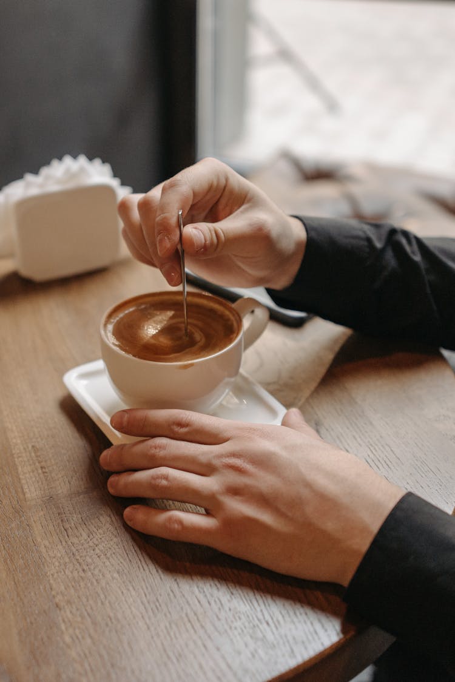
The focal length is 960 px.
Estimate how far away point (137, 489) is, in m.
0.601
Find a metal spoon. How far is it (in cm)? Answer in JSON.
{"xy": [182, 270], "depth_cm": 66.7}
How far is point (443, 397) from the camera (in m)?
0.707
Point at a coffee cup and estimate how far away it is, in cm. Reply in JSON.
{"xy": [175, 355], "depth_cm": 64.8}
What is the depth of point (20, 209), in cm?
83.8
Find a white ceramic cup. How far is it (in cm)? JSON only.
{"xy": [182, 374], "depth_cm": 62.0}
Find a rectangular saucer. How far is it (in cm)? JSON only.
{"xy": [108, 400], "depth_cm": 68.3}
